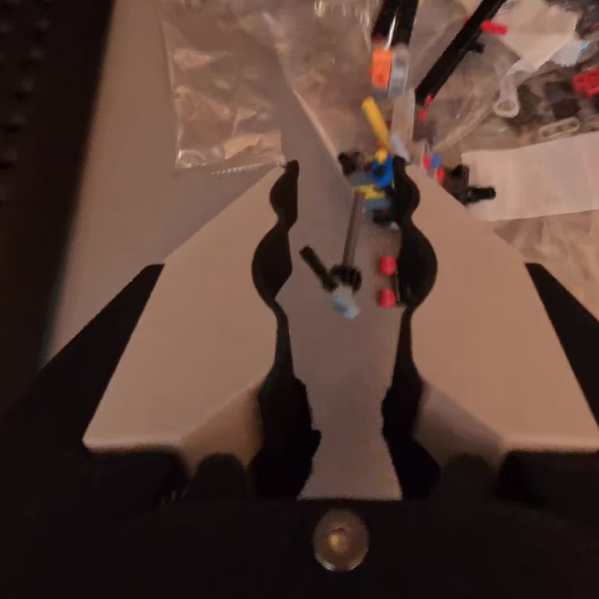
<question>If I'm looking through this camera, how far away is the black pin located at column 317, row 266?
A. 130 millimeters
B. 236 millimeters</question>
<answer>B</answer>
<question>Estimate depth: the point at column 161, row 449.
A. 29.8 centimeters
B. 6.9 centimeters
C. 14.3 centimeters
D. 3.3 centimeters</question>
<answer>B</answer>
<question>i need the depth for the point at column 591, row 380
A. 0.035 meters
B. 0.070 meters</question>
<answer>B</answer>
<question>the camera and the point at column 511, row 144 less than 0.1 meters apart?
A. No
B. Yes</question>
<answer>A</answer>
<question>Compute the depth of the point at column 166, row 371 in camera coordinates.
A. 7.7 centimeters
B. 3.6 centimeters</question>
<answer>A</answer>
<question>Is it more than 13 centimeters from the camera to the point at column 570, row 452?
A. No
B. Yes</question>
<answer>A</answer>
